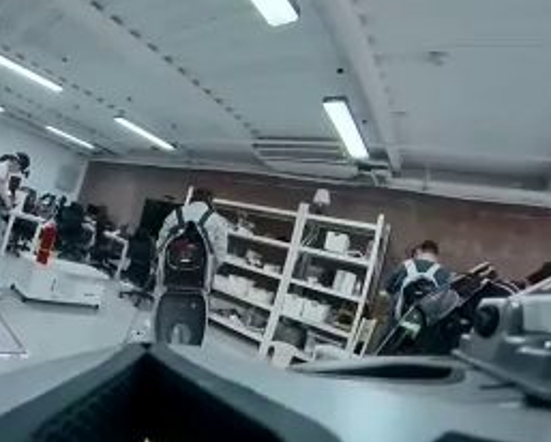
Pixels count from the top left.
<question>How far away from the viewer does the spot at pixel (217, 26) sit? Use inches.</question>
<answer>97.4 inches</answer>
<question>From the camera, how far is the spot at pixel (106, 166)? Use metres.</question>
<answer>4.818 metres</answer>
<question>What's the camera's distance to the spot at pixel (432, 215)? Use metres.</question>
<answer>4.405 metres</answer>
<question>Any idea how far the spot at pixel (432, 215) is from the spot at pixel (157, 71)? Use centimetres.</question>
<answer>379.0 centimetres</answer>
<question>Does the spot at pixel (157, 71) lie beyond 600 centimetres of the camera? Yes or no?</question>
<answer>no</answer>
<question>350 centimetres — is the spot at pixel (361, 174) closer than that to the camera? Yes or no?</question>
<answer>no</answer>
